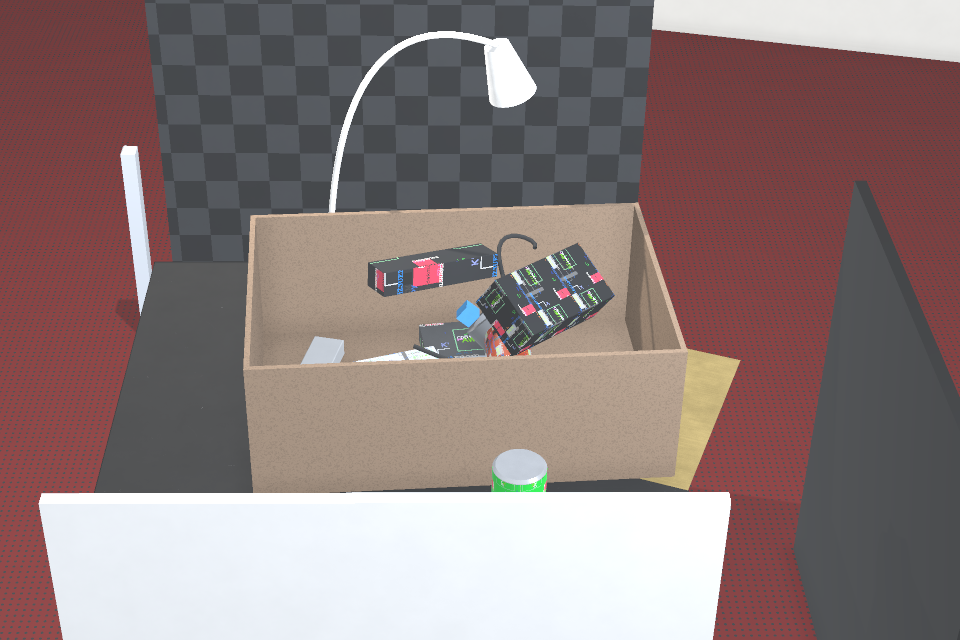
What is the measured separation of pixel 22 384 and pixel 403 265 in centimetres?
153.5

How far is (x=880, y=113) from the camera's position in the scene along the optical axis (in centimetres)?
477.3

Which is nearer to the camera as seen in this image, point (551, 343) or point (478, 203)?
point (551, 343)

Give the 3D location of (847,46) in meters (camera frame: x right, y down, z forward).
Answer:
(1.143, -0.850, 5.114)

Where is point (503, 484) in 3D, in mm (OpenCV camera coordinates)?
(31, 219, 2188)

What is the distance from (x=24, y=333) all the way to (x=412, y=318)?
1493 millimetres

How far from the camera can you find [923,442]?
2.371 m

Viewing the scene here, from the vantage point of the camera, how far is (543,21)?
9.212 ft

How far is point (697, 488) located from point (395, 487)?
3.948 feet

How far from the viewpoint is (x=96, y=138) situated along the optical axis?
4.573m

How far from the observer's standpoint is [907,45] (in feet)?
16.632

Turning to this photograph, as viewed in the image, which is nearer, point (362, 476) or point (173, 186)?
point (362, 476)

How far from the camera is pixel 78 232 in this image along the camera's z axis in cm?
416.4

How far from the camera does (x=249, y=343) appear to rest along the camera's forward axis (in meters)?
2.236

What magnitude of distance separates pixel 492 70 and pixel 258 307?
51.1cm

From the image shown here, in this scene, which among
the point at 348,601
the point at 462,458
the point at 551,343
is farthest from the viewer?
the point at 551,343

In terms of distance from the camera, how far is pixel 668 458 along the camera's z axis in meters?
2.340

